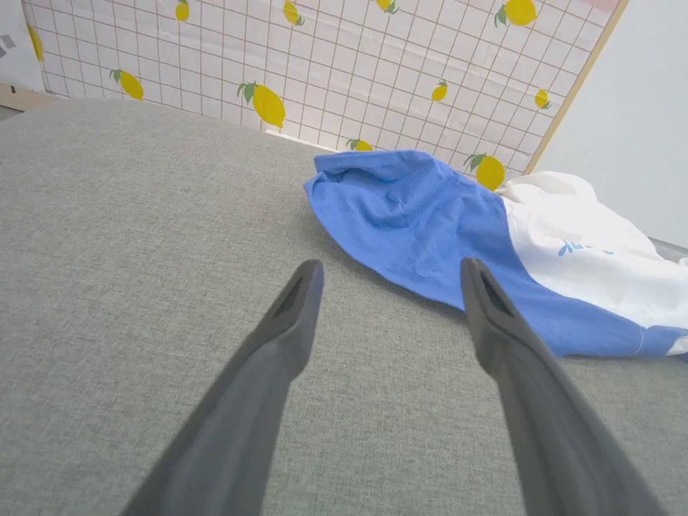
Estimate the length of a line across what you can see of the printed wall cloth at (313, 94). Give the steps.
Physical span ≈ 129.4 cm
Endpoints: (51, 94), (567, 94)
Span in the image = 567 − 51 = 516 px
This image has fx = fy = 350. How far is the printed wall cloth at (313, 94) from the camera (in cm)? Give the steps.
Depth = focal length × physical span / span in the image = 350 × 129.4 / 516 = 87.8 cm
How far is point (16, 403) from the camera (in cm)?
13.5
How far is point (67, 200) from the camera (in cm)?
22.7
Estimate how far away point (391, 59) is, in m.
0.78
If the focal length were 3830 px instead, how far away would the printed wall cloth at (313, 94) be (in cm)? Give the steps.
Depth = focal length × physical span / span in the image = 3830 × 129.4 / 516 = 960.5 cm
